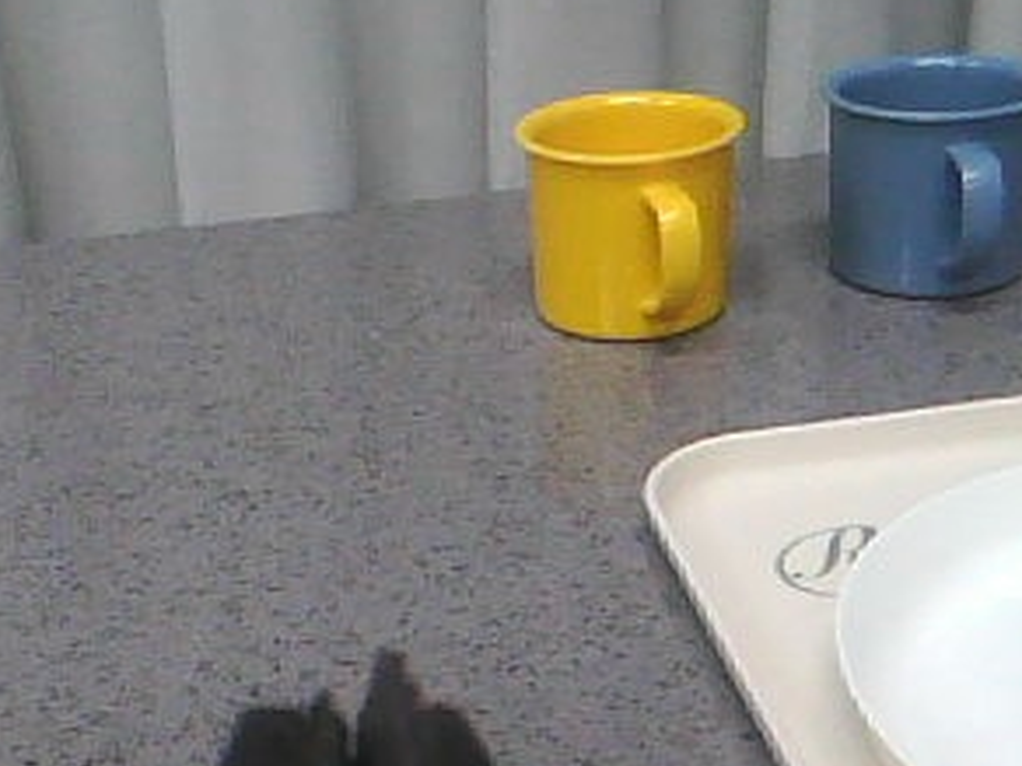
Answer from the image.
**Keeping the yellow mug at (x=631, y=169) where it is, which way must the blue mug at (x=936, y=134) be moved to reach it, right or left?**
left

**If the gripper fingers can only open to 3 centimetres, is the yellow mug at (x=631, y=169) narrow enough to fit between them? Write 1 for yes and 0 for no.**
0

